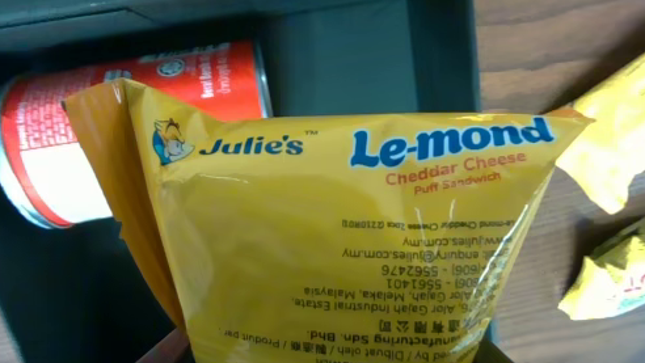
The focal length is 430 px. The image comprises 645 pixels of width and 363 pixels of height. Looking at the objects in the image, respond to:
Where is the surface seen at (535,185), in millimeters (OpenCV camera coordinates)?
(30, 1, 60)

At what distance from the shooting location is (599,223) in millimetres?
265

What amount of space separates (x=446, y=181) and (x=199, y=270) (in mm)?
40

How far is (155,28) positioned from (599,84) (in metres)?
0.23

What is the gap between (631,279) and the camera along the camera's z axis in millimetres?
246

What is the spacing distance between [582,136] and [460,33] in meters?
0.12

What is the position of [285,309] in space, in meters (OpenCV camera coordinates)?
(-0.006, 0.020, 0.065)

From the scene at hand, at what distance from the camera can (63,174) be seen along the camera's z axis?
16.2cm

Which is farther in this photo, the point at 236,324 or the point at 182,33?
the point at 182,33

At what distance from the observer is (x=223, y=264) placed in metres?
0.07

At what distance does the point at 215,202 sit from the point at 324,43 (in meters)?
0.17

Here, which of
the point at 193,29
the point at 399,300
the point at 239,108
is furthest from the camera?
the point at 193,29

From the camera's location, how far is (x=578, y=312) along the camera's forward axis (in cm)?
26.5

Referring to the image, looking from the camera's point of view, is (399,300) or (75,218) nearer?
(399,300)

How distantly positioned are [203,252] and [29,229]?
0.528 feet

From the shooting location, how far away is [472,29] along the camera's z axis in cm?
14.9

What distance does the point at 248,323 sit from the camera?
0.07 m

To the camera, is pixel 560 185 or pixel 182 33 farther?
pixel 560 185

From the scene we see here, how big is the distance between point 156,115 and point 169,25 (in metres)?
0.13

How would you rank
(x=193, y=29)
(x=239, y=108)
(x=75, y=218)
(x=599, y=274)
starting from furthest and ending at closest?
(x=599, y=274)
(x=193, y=29)
(x=75, y=218)
(x=239, y=108)

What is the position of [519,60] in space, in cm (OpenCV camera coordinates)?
(10.9, -6.7, 23.4)

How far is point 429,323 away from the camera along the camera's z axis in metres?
0.06

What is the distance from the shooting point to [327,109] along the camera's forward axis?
0.23m
